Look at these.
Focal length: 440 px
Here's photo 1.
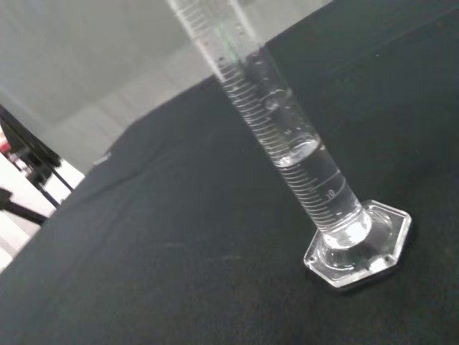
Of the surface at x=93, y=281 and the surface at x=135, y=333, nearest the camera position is the surface at x=135, y=333.
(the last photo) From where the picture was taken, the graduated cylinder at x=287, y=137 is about 21 centimetres away.
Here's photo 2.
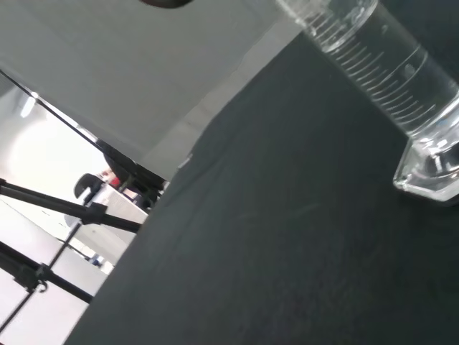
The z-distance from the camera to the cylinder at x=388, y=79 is 16 centimetres.
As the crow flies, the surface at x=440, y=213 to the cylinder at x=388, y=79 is 6 centimetres.
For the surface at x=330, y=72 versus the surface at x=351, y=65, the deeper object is the surface at x=330, y=72.
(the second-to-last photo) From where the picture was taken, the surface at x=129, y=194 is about 59 centimetres away.
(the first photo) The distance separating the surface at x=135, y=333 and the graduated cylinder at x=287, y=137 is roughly 19 centimetres.
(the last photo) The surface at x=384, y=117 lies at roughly 27 centimetres from the camera.
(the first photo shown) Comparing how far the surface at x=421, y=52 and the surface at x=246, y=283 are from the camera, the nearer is the surface at x=246, y=283.
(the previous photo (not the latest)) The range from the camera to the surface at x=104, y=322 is 36 centimetres.
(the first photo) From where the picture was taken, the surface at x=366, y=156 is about 32 centimetres away.
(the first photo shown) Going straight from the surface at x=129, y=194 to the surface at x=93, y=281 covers 17 centimetres.
